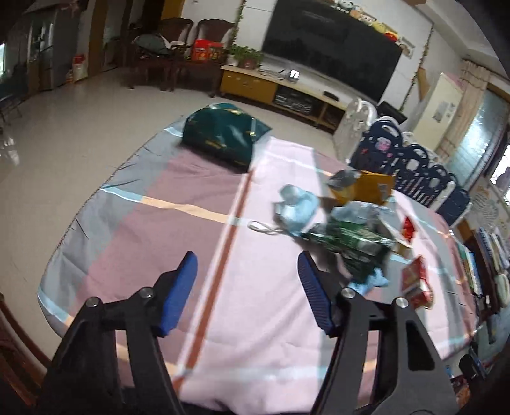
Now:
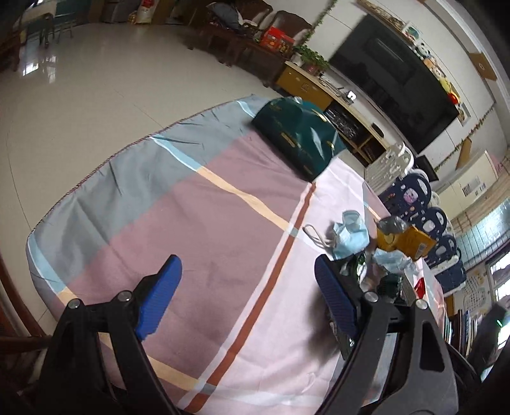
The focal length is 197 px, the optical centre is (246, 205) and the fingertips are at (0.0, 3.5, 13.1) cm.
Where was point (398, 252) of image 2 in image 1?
[354, 202]
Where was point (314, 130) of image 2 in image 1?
[233, 126]
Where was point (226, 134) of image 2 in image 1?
[159, 162]
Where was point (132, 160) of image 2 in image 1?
[91, 211]
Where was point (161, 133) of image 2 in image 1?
[107, 183]
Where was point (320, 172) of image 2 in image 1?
[249, 160]
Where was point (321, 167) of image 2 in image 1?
[248, 155]
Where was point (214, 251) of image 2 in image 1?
[164, 257]
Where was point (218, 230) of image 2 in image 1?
[164, 241]
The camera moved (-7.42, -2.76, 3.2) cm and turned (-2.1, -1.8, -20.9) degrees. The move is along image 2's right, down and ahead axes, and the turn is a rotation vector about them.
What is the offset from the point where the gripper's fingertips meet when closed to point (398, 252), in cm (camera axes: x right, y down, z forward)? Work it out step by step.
Same point in image 1: (354, 202)
Lens distortion: too large to triangulate
Estimated depth ≈ 22.8 cm
Right of the camera ≈ 23.4 cm
Down from the camera ≈ 7.3 cm
Offset = (right, down, depth) − fingertips = (23.4, 7.3, 22.8) − (0.0, 3.5, 13.1) = (23.4, 3.8, 9.7) cm
Between the fingers? no
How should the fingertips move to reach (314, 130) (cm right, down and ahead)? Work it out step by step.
Same point in image 1: (233, 126)
Lens distortion: too large to triangulate
Estimated depth ≈ 29.6 cm
Right of the camera ≈ 11.3 cm
Down from the camera ≈ -12.4 cm
Offset = (right, down, depth) − fingertips = (11.3, -12.4, 29.6) − (0.0, 3.5, 13.1) = (11.3, -15.9, 16.5) cm
Between the fingers? no
